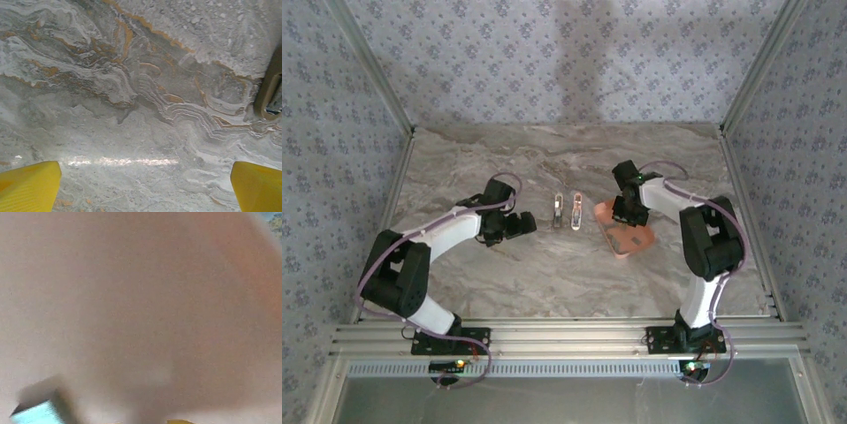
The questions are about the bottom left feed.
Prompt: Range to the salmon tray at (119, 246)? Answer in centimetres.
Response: Close to 9.1 centimetres.

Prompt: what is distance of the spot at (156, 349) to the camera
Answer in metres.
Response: Its depth is about 0.099 metres.

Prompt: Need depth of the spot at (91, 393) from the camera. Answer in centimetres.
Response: It's 10.6 centimetres away.

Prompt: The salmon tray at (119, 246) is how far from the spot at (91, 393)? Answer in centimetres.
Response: It's about 4.1 centimetres.

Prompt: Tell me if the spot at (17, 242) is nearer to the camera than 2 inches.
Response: Nope.

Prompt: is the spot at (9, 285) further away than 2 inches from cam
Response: Yep.

